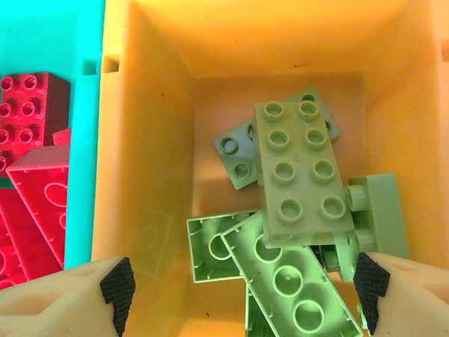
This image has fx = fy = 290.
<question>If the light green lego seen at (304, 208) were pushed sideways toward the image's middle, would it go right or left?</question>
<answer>left</answer>
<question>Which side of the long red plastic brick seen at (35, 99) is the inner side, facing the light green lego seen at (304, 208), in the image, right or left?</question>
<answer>right</answer>
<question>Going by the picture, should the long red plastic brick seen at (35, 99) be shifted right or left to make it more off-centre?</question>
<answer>left</answer>
